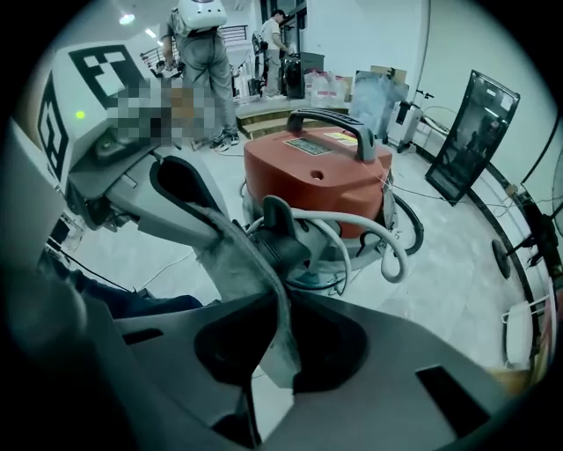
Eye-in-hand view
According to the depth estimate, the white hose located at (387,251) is fourteen centimetres from the camera.
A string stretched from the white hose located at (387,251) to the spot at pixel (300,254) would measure eleven centimetres.
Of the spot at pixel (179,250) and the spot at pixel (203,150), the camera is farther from the spot at pixel (203,150).
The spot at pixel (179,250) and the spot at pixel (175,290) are twenty centimetres apart.
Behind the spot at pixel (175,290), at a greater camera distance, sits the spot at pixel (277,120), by ninety-seven centimetres.
